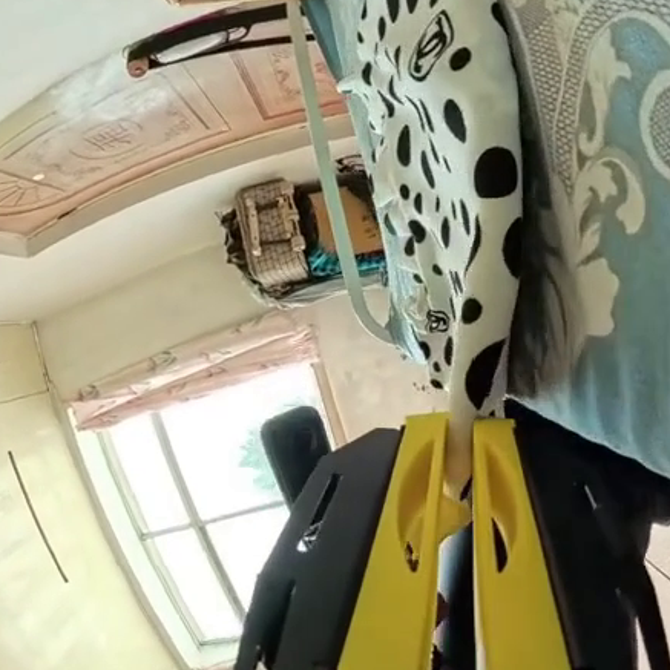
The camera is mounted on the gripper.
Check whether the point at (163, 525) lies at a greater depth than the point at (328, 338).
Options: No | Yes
Yes

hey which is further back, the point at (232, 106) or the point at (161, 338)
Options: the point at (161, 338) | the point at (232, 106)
the point at (161, 338)

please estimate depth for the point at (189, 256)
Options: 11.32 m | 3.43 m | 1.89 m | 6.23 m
3.43 m

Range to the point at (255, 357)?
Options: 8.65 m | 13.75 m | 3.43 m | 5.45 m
3.43 m

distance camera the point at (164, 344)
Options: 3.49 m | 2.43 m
3.49 m

